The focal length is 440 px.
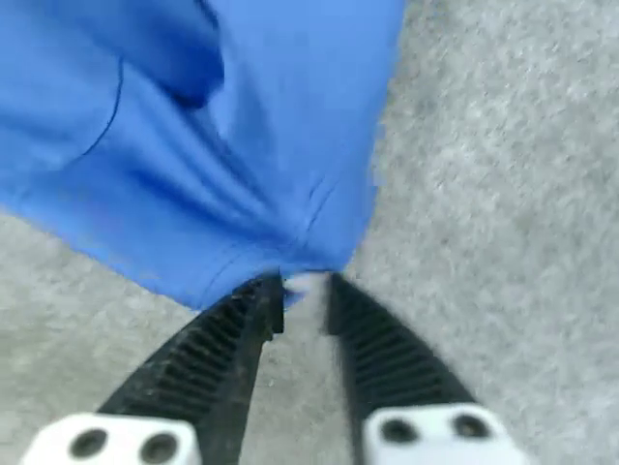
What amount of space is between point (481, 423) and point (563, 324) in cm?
17.7

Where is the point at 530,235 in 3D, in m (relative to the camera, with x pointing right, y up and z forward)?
(0.101, -0.003, 0.198)

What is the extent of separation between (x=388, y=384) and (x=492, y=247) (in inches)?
5.23

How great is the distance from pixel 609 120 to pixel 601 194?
0.032 m

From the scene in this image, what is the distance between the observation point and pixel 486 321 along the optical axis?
0.708ft

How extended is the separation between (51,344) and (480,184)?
8.17 inches

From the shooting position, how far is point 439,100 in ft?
0.563

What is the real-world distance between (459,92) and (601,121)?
0.062m

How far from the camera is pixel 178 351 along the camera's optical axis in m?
0.097

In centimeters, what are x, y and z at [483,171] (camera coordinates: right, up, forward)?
(7.5, 2.4, 18.5)

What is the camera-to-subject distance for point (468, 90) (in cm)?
17.1

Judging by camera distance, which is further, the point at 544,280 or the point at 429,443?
the point at 544,280

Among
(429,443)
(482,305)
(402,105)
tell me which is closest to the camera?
(429,443)

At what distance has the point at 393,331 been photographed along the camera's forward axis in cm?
10.4

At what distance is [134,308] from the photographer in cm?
20.1

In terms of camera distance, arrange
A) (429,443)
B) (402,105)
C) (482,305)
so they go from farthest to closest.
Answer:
(482,305)
(402,105)
(429,443)

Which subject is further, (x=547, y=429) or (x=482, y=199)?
(x=547, y=429)

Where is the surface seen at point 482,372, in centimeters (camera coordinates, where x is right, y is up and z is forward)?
(9.2, -7.4, 22.9)

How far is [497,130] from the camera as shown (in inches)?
7.01

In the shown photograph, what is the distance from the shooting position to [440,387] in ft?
0.280

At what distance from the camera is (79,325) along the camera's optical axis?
20.3 centimetres

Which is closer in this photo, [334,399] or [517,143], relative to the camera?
[517,143]

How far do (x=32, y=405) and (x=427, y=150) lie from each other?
0.227m
